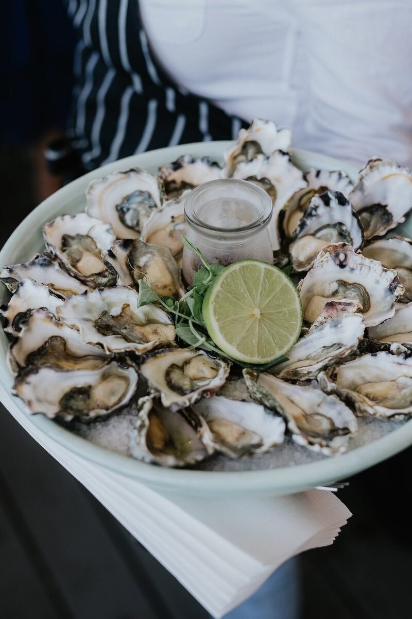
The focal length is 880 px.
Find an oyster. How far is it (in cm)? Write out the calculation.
Position in the image: (76, 390)
Edges: (15, 393), (135, 387)
Size in pixels = sqrt((135 - 15)^2 + (393 - 387)^2) = 120 px
True size ≈ 6.0 cm
Depth = focal length * true size / size in pixels = 880 * 6.0 / 120 = 44.0 cm
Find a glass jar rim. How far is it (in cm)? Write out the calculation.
Position in the image: (223, 193)
Edges: (184, 205), (272, 205)
Size in pixels = 272 - 184 = 88 px
True size ≈ 4.8 cm
Depth = focal length * true size / size in pixels = 880 * 4.8 / 88 = 48.0 cm
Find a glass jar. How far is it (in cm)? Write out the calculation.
Position in the image: (227, 224)
Edges: (183, 266), (262, 189)
Size in pixels = sqrt((262 - 183)^2 + (266 - 189)^2) = 110 px
True size ≈ 6.2 cm
Depth = focal length * true size / size in pixels = 880 * 6.2 / 110 = 49.6 cm
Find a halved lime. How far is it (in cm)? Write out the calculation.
Position in the image: (253, 312)
Edges: (234, 262), (271, 360)
Size in pixels = sqrt((271 - 234)^2 + (360 - 262)^2) = 105 px
True size ≈ 5.4 cm
Depth = focal length * true size / size in pixels = 880 * 5.4 / 105 = 45.3 cm
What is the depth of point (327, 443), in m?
0.421
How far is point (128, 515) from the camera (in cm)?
46.2
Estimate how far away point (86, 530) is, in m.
0.527
